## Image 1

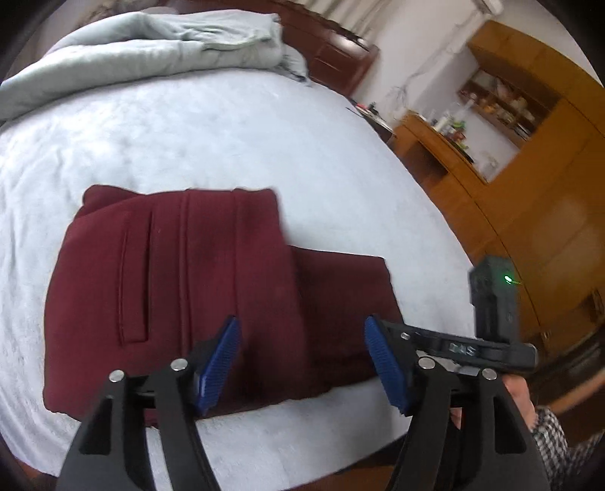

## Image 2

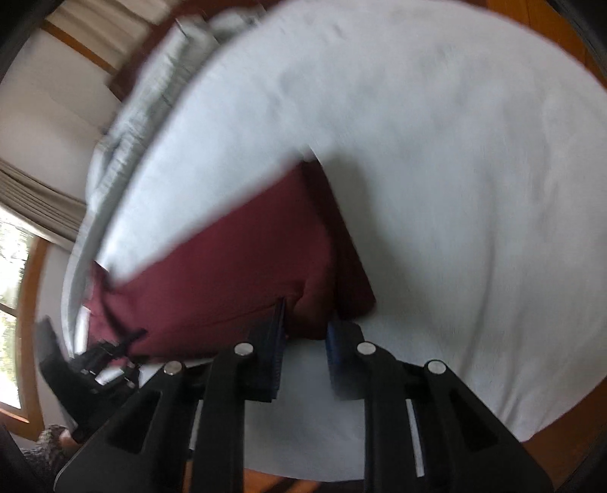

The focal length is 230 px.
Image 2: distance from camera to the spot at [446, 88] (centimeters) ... 14.6
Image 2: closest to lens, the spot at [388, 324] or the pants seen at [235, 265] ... spot at [388, 324]
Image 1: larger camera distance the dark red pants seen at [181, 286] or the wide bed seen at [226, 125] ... wide bed
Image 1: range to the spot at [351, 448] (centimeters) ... 18.6
